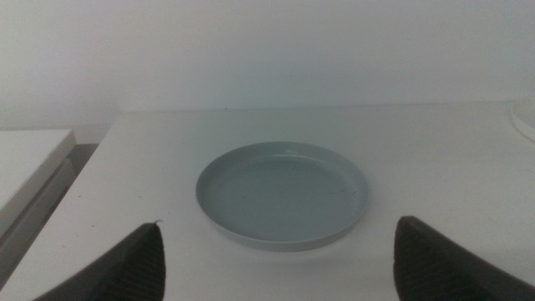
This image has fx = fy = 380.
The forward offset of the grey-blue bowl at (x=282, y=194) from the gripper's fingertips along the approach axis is 27.3 centimetres.
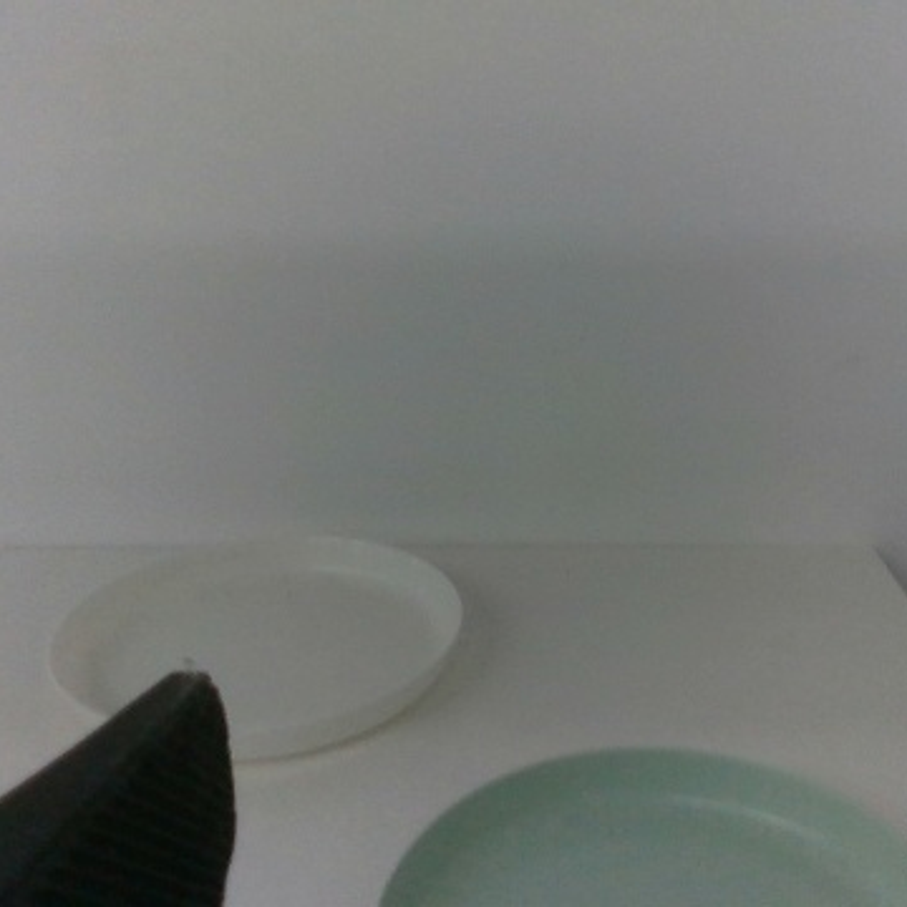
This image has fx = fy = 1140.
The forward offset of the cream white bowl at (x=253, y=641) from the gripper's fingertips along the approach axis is 37.5 centimetres.
